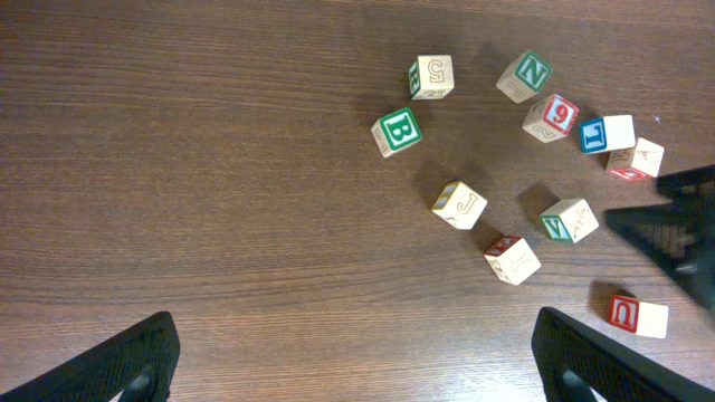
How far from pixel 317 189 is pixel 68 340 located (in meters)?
0.235

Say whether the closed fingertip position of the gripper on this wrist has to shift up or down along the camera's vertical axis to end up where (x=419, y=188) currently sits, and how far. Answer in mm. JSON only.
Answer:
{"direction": "up", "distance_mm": 47}

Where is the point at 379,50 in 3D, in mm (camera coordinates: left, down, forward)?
(-19, -144, 344)

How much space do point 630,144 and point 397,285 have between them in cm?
26.1

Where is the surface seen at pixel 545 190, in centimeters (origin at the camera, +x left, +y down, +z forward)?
(-18.7, -1.2, 36.1)

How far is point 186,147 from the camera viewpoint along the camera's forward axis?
12.29 inches

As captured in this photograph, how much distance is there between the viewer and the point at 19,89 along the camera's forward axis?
0.296m

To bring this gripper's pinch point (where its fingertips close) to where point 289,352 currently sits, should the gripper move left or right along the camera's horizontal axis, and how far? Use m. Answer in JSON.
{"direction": "left", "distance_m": 0.059}

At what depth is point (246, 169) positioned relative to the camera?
319 mm

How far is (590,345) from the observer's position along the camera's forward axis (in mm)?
74

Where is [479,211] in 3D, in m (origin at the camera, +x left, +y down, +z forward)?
(-0.105, 0.008, 0.315)

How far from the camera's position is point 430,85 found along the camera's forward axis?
1.040 ft

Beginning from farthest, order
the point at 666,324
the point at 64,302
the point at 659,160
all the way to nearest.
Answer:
the point at 666,324 → the point at 659,160 → the point at 64,302

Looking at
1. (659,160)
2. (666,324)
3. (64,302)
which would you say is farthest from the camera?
(666,324)

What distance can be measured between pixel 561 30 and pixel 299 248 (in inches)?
13.72

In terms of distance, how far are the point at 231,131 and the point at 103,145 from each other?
106 millimetres

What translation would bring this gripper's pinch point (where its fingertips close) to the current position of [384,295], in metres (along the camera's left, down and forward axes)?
(-0.025, 0.051, 0.234)

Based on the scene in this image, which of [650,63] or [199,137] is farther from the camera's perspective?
[650,63]

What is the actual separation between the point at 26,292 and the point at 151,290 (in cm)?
9.3

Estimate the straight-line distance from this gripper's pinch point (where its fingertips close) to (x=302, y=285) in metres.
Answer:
0.232

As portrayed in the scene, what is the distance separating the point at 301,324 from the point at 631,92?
415mm

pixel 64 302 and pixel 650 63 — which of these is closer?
pixel 64 302

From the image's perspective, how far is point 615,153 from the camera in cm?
36.6

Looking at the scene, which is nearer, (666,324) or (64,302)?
(64,302)

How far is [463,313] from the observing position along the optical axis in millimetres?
339

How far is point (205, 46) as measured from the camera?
32.0cm

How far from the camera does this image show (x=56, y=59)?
0.989 ft
